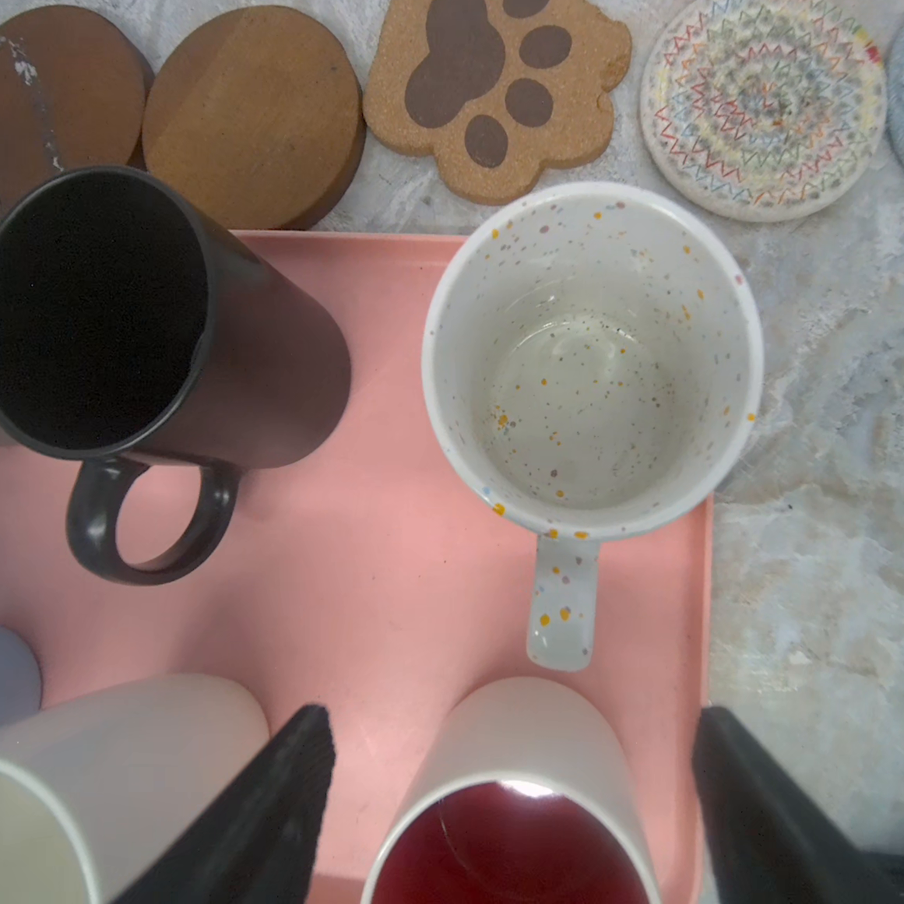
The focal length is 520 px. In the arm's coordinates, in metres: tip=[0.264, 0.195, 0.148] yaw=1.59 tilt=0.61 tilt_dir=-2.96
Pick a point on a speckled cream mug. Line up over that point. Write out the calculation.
Speckled cream mug: at (590, 344)
Where the gripper would land: (526, 659)
Error right in the picture ≈ 0.022 m
Error up in the picture ≈ 0.104 m
Picture right, in the arm's axes = (cos(yaw), sin(yaw)) = (cos(1.59), sin(1.59)) = (-0.019, 1.000)
Picture up, in the arm's axes = (-sin(yaw), cos(yaw)) = (-1.000, -0.019)
Move = error right × picture right + error up × picture up = 0.022 × (-0.019, 1.000) + 0.104 × (-1.000, -0.019) = (-0.104, 0.020) m
New position = tip + move = (0.264, 0.195) + (-0.104, 0.020) = (0.160, 0.215) m
Distance to move = √((-0.104)² + 0.020²) = 0.106 m
Already lined up (within 0.02 m)? 0.106 ≥ 0.02, so no
